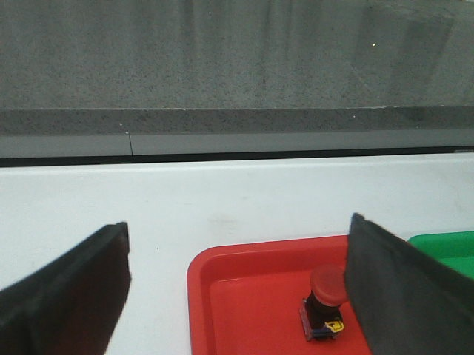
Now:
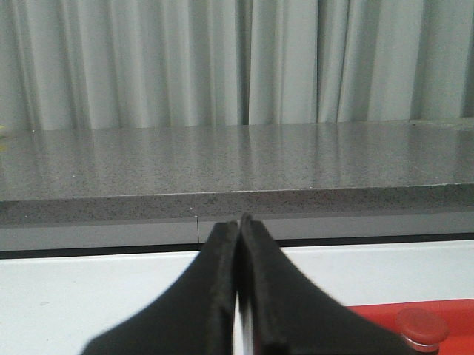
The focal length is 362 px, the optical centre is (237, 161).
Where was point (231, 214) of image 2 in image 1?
[166, 131]
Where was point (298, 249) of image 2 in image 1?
[236, 164]
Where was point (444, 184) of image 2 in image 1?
[384, 107]
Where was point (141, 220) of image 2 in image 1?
[65, 134]
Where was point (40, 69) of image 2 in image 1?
out of view
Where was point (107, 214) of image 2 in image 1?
[23, 127]
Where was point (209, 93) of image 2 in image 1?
out of view
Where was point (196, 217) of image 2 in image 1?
[127, 133]
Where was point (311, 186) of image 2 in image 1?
[252, 104]
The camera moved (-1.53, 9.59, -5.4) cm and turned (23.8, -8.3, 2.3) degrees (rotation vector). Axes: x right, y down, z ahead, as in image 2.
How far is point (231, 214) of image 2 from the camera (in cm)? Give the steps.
Match in image 1: (166, 131)
Lens distortion: small
Without the rotation = (166, 131) rotated by (-23.8, 8.3, -2.3) degrees = (220, 287)
Shift in y = 287 - 214 = 73 px
Pixels from centre = 287 - 161 = 126 px
Depth = (focal length × move down - pixels from centre × move ahead) / shift = (362 × 9.59 - 126 × (-5.4)) / 73 = (3471.58 - (-680.4)) / 73 = 4151.98 / 73 = 56.9 cm
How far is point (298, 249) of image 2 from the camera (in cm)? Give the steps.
Match in image 1: (236, 164)
Lens distortion: small
Without the rotation = (236, 164) rotated by (-23.8, 8.3, -2.3) degrees = (296, 324)
Shift in y = 324 - 249 = 75 px
Pixels from centre = 324 - 161 = 163 px
Depth = (focal length × move down - pixels from centre × move ahead) / shift = (362 × 9.59 - 163 × (-5.4)) / 75 = (3471.58 - (-880.2)) / 75 = 4351.78 / 75 = 58.0 cm
